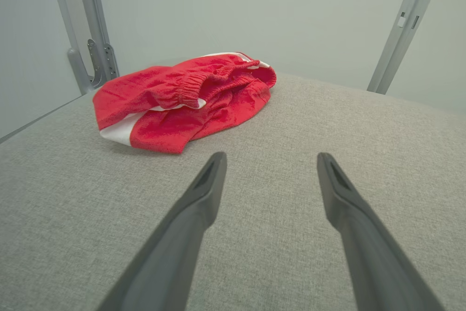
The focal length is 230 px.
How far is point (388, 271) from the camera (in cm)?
6.1
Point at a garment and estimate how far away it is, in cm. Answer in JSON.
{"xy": [165, 105], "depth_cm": 20.9}
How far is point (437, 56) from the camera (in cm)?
67.4
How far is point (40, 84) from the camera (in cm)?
58.2
